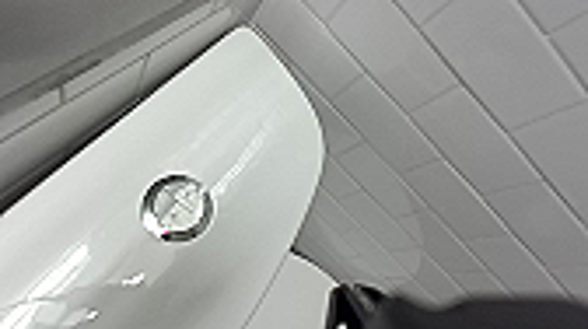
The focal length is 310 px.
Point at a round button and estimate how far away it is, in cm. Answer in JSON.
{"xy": [176, 208], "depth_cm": 26.7}
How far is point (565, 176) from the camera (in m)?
0.346
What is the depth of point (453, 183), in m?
0.430
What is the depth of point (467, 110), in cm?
35.6
